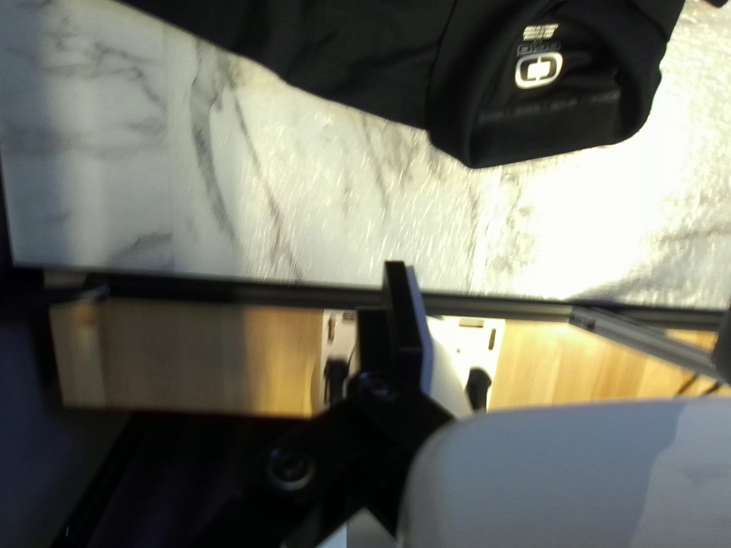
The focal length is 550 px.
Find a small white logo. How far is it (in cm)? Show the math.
Pixel: (539, 67)
Edges: (515, 73), (561, 67)
Size in pixels = √((561 − 515)² + (73 − 67)²) = 46 px
Physical size ≈ 3.9 cm
Depth = focal length × physical size ÷ size in pixels = 550 × 3.9 ÷ 46 = 46.6 cm
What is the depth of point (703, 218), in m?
0.517
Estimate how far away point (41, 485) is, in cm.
65.8
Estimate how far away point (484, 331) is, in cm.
56.6
